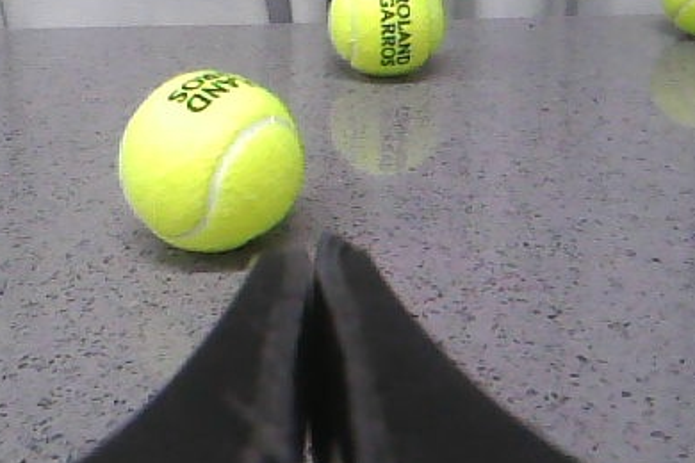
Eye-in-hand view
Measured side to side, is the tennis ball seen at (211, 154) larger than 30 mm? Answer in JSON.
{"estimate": true}
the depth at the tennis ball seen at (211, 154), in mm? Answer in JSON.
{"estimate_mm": 300}
